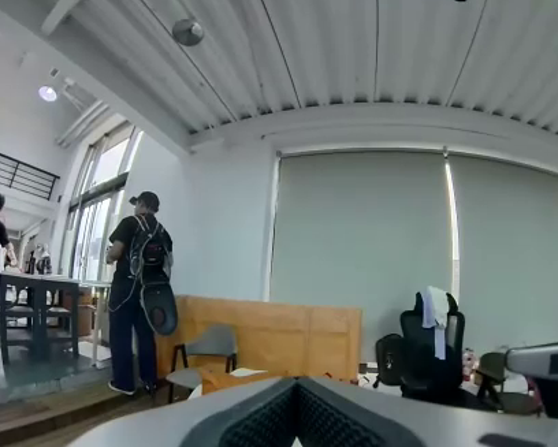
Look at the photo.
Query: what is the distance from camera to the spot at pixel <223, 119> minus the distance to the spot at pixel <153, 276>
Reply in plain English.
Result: Close to 0.82 metres.
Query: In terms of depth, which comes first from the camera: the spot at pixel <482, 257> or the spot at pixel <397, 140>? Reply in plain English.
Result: The spot at pixel <482, 257> is nearer the lens.
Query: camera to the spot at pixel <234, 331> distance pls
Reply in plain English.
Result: About 1.52 metres from the camera.
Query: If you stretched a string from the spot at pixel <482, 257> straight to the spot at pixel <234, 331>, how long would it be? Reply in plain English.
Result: ~2.33 metres
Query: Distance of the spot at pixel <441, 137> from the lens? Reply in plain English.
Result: Looks like 1.68 metres.
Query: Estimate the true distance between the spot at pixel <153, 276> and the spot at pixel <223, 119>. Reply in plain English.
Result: Just about 1.81 metres.
